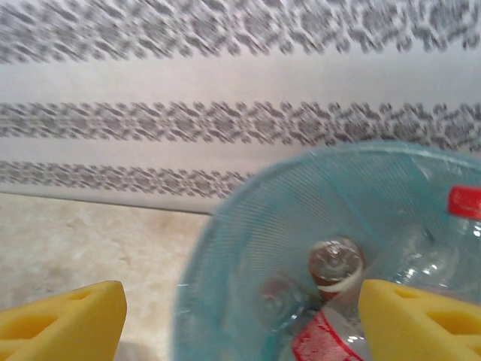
<question>In which direction and by how much should the end effector translate sideways to align with the bottle located at (441, 263)? Give it in mm. A rough figure will do.</question>
<answer>Estimate: 160 mm right.</answer>
<question>Straight-line distance, gripper fingertips to the red cap? Give it in mm. A rough figure will do.</question>
<answer>167 mm from the fingertips.</answer>
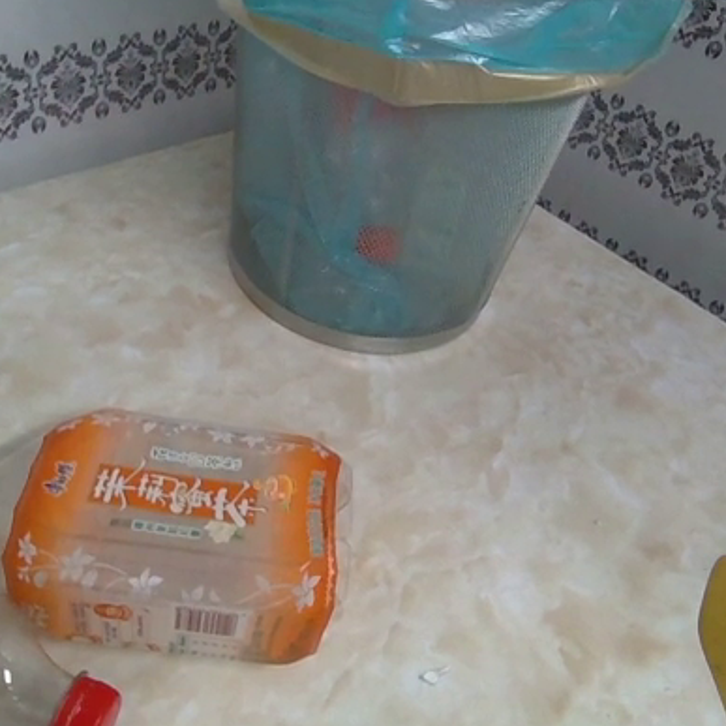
<question>In which direction and by how much should the end effector translate sideways to align with the orange-label bottle located at (175, 537)? Give it in mm. A rough figure will do.</question>
<answer>Estimate: 68 mm left.</answer>
<question>Straight-line distance, gripper fingertips to the red cap located at (83, 725)? Give it in mm. A rough figure will do.</question>
<answer>246 mm from the fingertips.</answer>
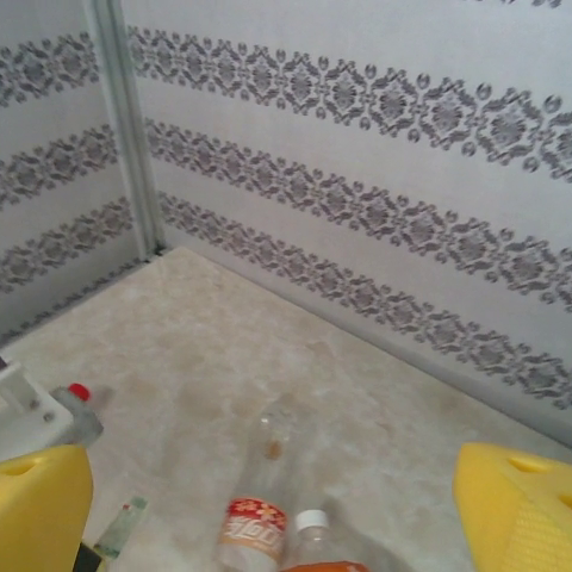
<question>In which direction and by how much should the end effector translate sideways to align with the bottle located at (250, 545)? Give it in mm. A rough figure will do.</question>
<answer>Estimate: 18 mm left.</answer>
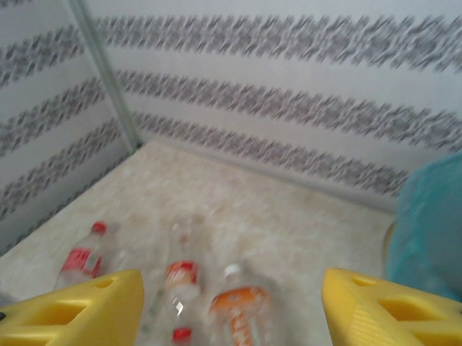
<question>In which direction and by how much should the end effector translate sideways to align with the red cap located at (182, 334)? Give it in mm. A rough figure will do.</question>
<answer>Estimate: 74 mm left.</answer>
